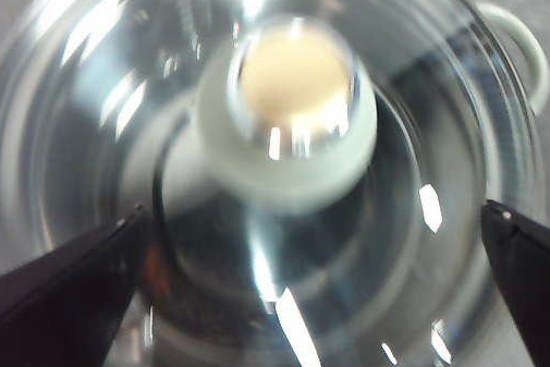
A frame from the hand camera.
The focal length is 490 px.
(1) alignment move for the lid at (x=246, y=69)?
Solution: 2.5 centimeters left, 2.7 centimeters up
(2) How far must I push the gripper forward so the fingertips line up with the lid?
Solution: 5.6 centimeters
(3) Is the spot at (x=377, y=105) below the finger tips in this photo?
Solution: no
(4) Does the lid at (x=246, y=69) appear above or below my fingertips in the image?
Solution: above
